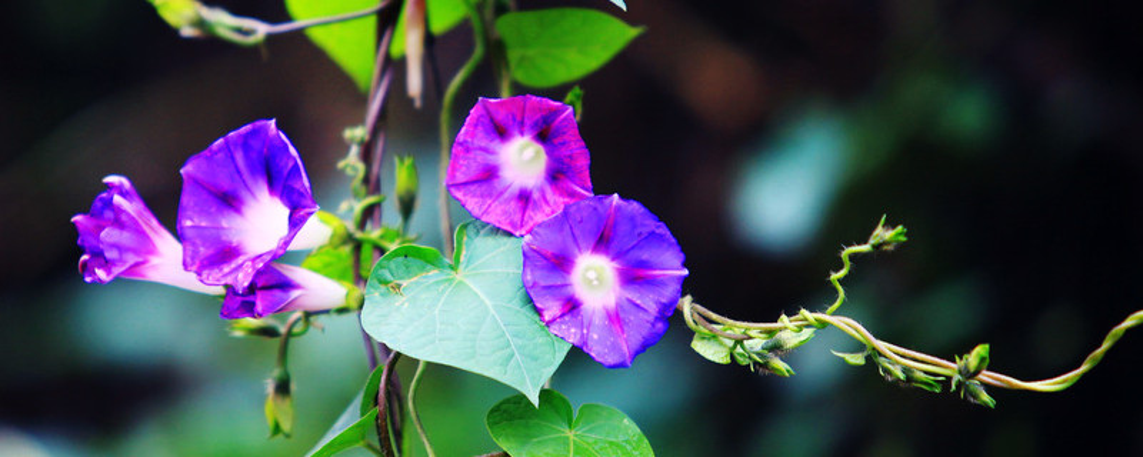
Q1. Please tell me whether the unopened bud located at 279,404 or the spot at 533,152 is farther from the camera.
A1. unopened bud located at 279,404

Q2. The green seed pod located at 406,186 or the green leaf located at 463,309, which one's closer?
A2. green leaf

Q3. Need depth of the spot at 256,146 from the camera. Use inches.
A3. 12.1

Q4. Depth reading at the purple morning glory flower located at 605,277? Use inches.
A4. 11.9

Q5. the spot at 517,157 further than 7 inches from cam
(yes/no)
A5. yes

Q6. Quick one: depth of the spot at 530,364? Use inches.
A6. 11.5

